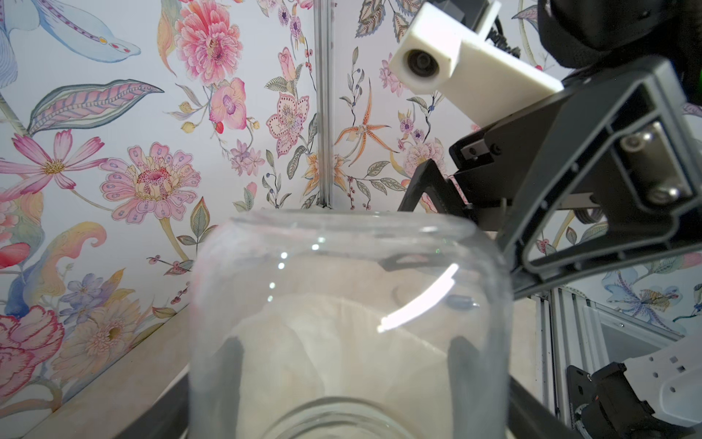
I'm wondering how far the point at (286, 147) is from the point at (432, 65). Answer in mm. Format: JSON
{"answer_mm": 606}
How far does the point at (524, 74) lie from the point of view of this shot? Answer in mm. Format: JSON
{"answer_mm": 120}
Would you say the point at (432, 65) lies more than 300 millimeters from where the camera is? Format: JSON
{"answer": false}
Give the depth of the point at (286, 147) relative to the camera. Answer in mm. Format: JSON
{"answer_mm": 689}
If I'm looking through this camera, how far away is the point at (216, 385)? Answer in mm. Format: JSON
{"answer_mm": 80}
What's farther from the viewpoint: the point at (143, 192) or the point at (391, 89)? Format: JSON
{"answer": "point at (391, 89)"}
